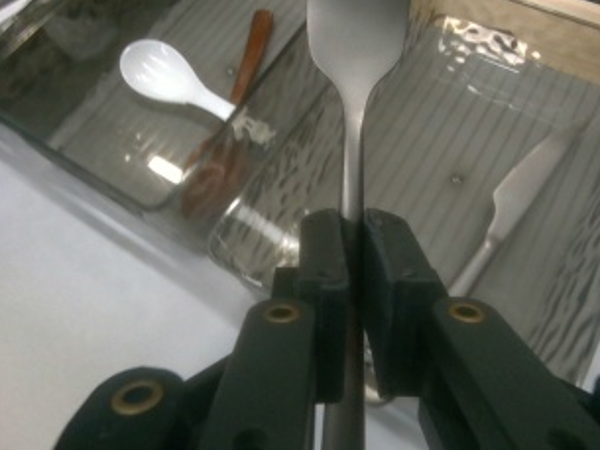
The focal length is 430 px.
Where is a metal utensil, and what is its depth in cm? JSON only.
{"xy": [514, 195], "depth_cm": 26.4}
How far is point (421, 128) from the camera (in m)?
0.288
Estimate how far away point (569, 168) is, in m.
0.268
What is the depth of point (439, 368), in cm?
6.4
